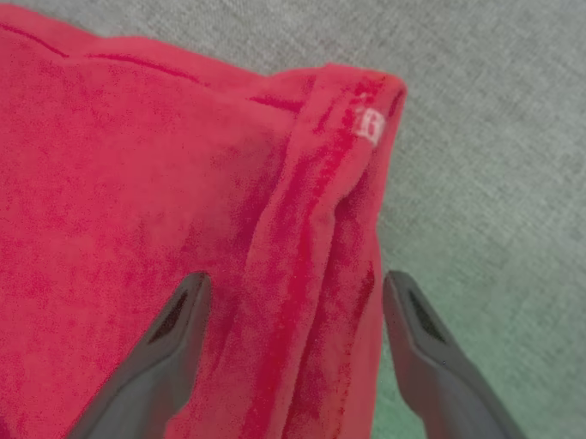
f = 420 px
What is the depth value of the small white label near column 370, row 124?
11.8 centimeters.
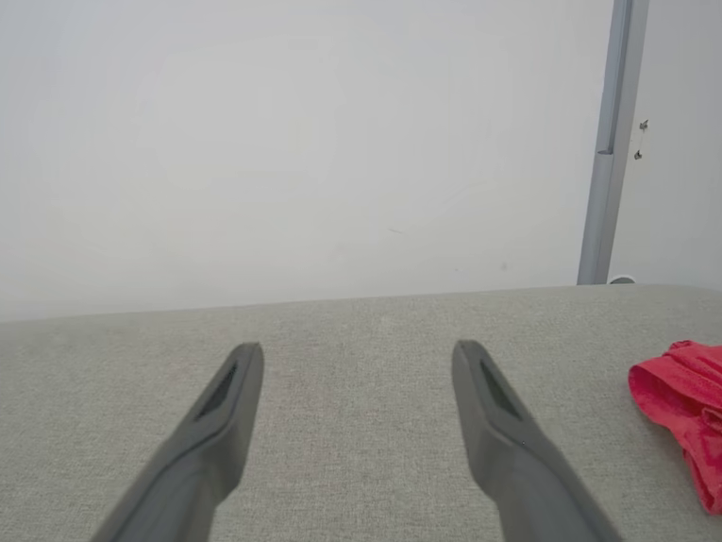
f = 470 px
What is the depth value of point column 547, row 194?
61.9 centimeters.
